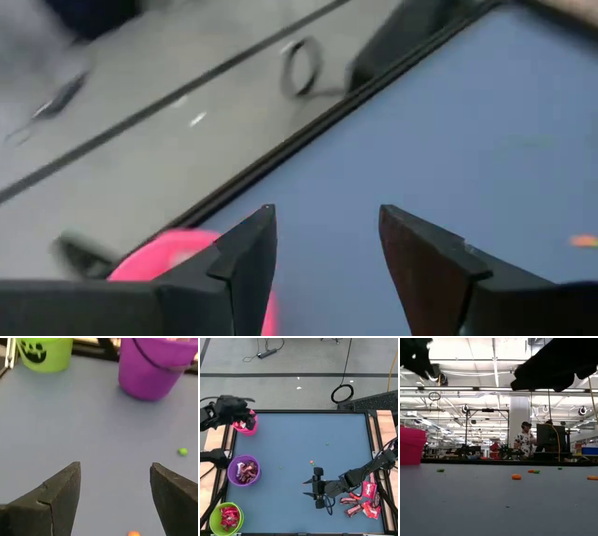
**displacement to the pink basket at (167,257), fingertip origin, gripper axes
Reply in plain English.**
You'd move 13.5 centimetres to the left, 11.5 centimetres down and 13.8 centimetres forward.

